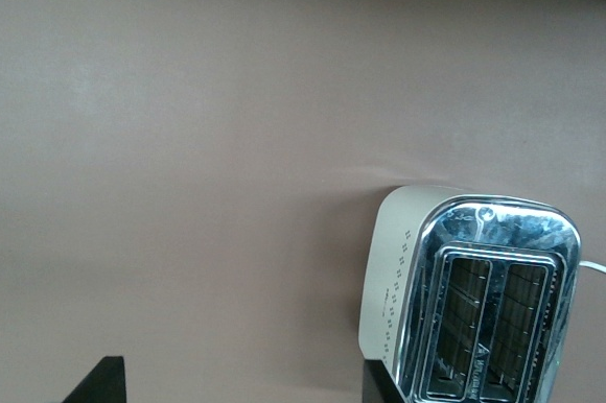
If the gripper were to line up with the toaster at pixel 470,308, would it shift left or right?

Right!

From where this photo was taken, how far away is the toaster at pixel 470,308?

Its depth is about 38 cm.

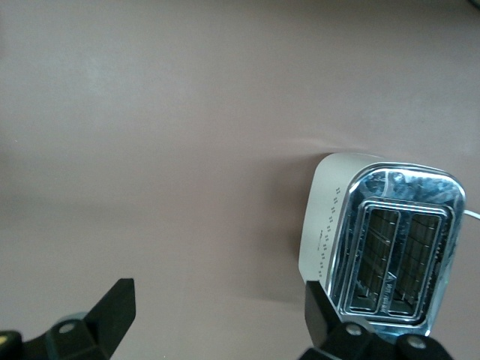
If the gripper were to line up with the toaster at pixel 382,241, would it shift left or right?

Right!

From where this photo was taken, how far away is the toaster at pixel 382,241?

Its depth is about 37 cm.

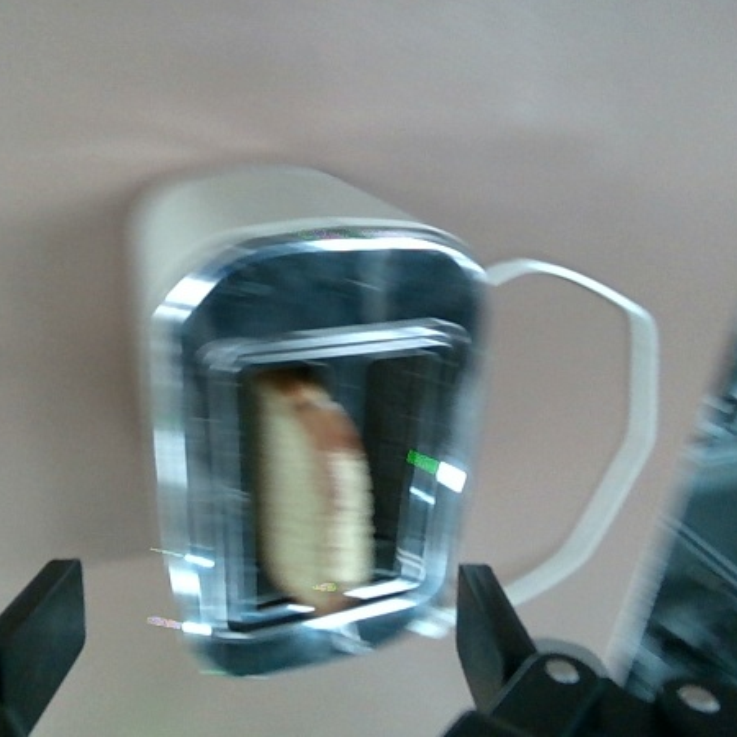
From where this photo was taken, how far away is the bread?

Its depth is about 27 cm.

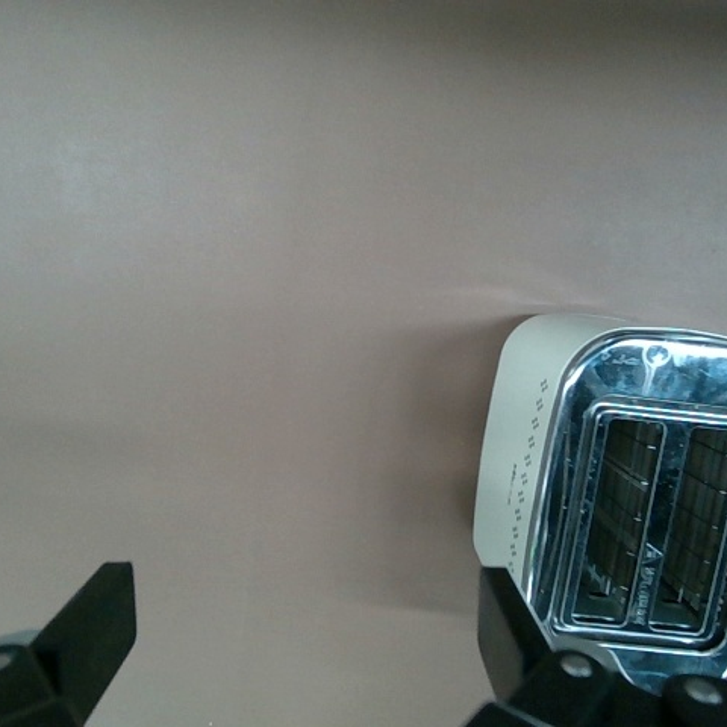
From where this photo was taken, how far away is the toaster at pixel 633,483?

Its depth is about 38 cm.

